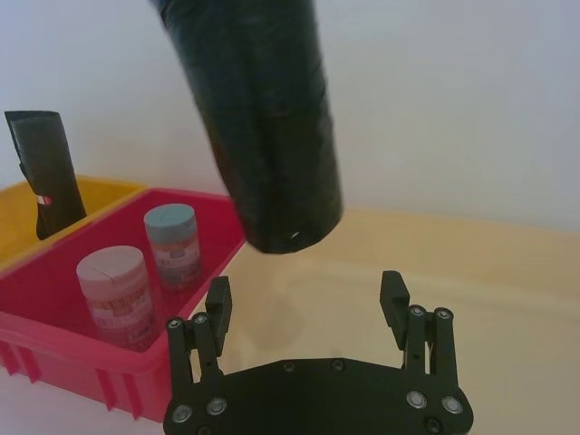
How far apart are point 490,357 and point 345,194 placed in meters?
0.218

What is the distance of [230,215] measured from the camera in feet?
1.367

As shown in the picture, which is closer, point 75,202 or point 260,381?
point 260,381

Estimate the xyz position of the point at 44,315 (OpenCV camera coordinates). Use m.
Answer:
(-0.222, 0.088, 0.316)

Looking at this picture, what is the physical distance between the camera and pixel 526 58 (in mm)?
300

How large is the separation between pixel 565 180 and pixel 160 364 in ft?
1.251

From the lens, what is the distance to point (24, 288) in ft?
0.972

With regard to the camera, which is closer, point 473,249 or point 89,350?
point 89,350

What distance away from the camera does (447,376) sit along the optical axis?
12.2 centimetres

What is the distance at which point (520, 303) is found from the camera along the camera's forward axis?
35.2cm

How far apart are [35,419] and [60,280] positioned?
11.8cm

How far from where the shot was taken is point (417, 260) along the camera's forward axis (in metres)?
0.381

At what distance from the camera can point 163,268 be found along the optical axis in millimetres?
356

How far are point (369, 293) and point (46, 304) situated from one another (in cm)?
30.7

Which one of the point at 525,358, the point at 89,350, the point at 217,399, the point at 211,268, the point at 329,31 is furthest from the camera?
the point at 211,268

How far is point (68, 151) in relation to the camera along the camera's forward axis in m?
0.402

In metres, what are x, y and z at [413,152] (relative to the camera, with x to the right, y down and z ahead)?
(0.129, -0.068, 0.375)

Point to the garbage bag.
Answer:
(262,136)
